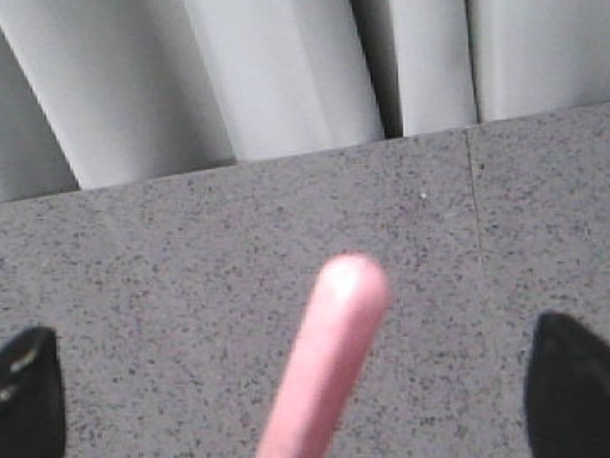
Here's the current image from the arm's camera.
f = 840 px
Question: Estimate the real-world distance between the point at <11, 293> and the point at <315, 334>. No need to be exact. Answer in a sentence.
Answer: That's roughly 15 inches.

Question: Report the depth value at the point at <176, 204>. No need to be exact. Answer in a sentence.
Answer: I'd estimate 18 inches.

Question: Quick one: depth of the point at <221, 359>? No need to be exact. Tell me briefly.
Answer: Close to 15 inches.

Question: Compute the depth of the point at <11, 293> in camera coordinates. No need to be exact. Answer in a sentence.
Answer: The depth is 18 inches.

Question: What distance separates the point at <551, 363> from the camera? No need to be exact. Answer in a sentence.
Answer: The camera is 4 inches from the point at <551, 363>.

